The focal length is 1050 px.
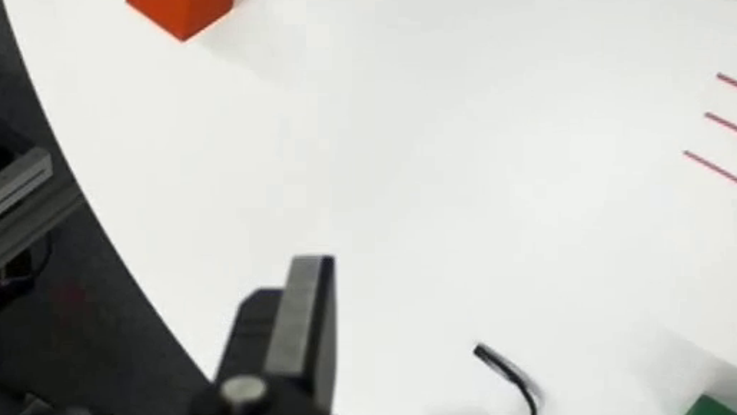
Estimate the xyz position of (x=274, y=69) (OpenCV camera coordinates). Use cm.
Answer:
(-6.5, -9.7, 73.1)

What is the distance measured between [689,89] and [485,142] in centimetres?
14.7

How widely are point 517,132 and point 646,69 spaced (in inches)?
4.07

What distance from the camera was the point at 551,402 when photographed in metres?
0.786

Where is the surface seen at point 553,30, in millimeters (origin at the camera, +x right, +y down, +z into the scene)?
(103, -98, 568)

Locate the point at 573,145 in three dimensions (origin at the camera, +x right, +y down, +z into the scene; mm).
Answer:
(122, -37, 611)

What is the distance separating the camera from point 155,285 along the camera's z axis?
104.6cm

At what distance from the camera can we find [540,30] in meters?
0.574

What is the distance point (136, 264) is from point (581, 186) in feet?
1.808

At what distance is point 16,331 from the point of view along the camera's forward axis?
171.18 inches

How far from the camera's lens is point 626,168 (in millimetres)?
599

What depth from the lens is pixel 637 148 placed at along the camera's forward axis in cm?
58.5

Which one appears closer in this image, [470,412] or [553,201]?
[553,201]

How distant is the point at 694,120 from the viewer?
0.552 m

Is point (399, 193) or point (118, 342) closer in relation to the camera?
point (399, 193)

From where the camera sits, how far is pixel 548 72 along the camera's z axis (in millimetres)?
589

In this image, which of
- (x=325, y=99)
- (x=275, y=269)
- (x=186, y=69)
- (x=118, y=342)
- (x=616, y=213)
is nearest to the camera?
(x=616, y=213)

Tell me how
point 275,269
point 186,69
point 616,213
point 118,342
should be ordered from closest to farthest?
point 616,213
point 186,69
point 275,269
point 118,342

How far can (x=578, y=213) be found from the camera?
645 millimetres

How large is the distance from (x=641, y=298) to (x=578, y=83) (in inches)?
6.30

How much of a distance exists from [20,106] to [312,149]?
2.592m

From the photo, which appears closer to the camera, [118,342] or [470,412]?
[470,412]

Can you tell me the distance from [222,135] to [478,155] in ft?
0.795
